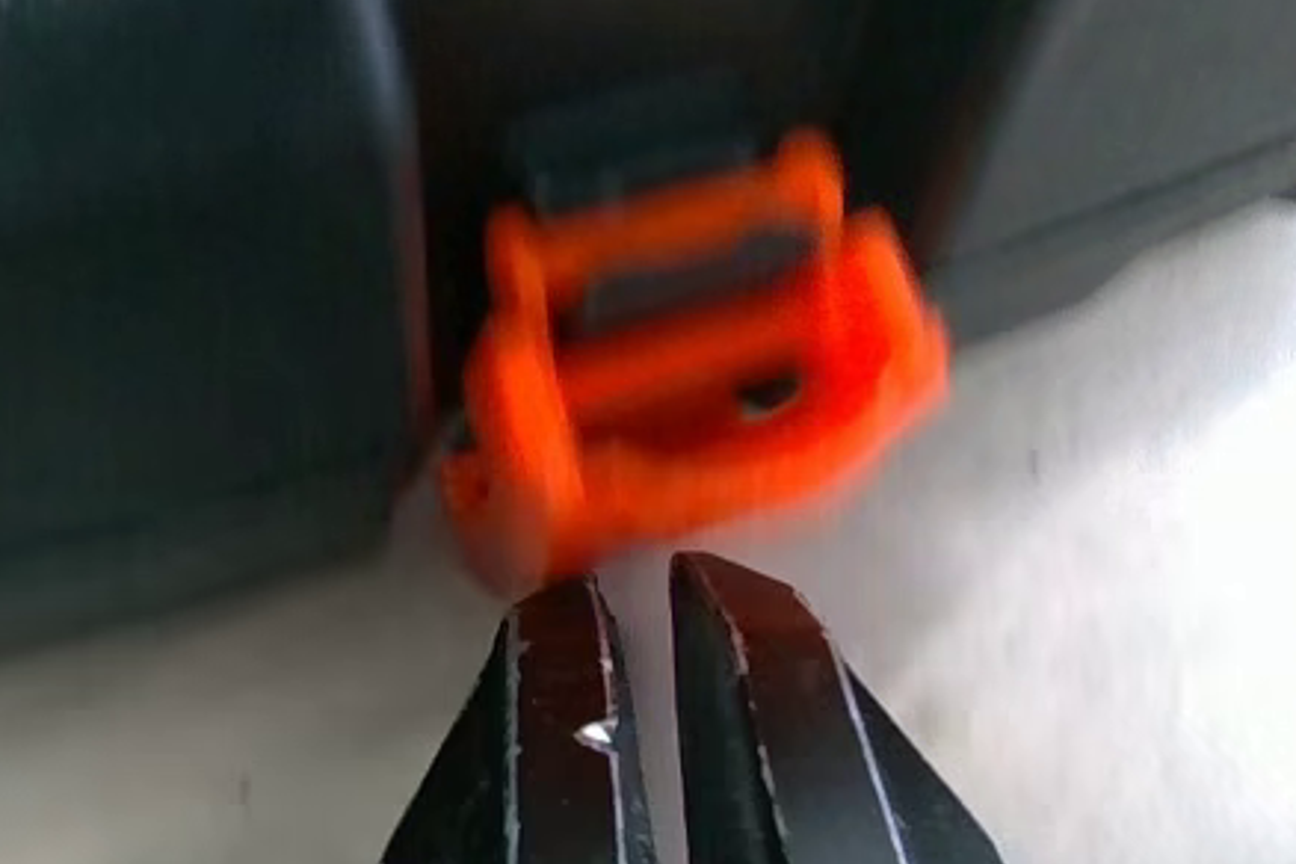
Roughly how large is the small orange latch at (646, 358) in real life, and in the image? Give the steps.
Physical size: about 3.2 cm
Edge pixels: (467, 415), (913, 275)
Size in the image = sqrt((913 - 467)^2 + (415 - 275)^2) = 467 px
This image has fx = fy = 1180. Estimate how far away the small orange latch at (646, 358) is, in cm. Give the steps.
Depth = focal length * physical size / size in the image = 1180 * 3.2 / 467 = 8.1 cm
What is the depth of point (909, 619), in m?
0.11
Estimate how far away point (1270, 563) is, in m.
0.12
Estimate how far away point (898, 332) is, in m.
0.08
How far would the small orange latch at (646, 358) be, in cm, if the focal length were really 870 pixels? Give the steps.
Depth = focal length * physical size / size in the image = 870 * 3.2 / 467 = 6.0 cm
